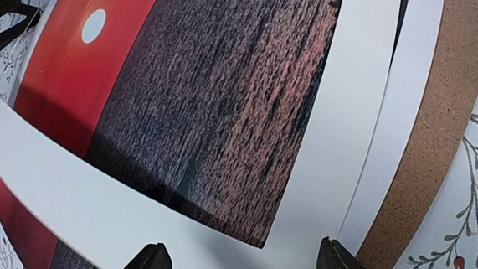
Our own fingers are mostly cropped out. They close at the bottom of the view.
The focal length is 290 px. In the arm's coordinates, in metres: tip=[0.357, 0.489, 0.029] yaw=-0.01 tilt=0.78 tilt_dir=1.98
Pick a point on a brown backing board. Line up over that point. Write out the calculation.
Brown backing board: at (426, 136)
Spot straight below the gripper: (254, 249)
Offset right in the picture: about 0.070 m
Offset up in the picture: about 0.040 m
Picture right, in the arm's axes = (cos(yaw), sin(yaw)) = (cos(-0.01), sin(-0.01)) = (1.000, -0.010)
Picture up, in the arm's axes = (-sin(yaw), cos(yaw)) = (0.010, 1.000)
Move = offset right * picture right + offset up * picture up = 0.070 * (1.000, -0.010) + 0.040 * (0.010, 1.000) = (0.070, 0.039) m
New position = tip + move = (0.357, 0.489) + (0.070, 0.039) = (0.427, 0.528) m
Distance to move = sqrt(0.070^2 + 0.039^2) = 0.080 m
Lined up already (within 0.02 m)? 0.080 >= 0.02, so no
